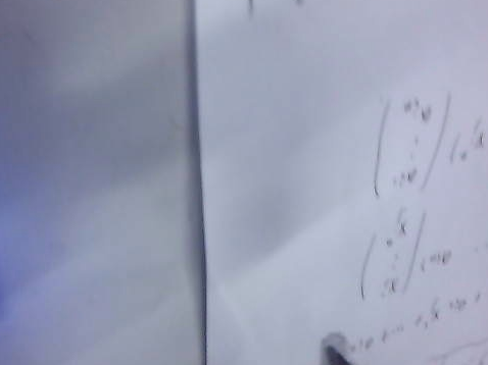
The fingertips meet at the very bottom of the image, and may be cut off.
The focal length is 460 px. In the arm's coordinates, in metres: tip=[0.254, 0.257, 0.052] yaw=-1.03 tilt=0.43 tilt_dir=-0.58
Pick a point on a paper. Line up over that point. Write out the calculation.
Paper: pixel (358, 49)
Spot straight below the gripper: (126, 283)
Offset right in the image ≈ 0.059 m
Offset up in the image ≈ 0.057 m
Image right, in the arm's axes = (cos(yaw), sin(yaw)) = (cos(-1.03), sin(-1.03)) = (0.515, -0.857)
Image up, in the arm's axes = (-sin(yaw), cos(yaw)) = (0.857, 0.515)
Move = offset right × image right + offset up × image up = 0.059 × (0.515, -0.857) + 0.057 × (0.857, 0.515) = (0.079, -0.021) m
Target = tip + move = (0.254, 0.257) + (0.079, -0.021) = (0.333, 0.236) m
Distance to move = √(0.079² + (-0.021)²) = 0.082 m
Lined up before moving (within 0.02 m)? 0.082 ≥ 0.02, so no
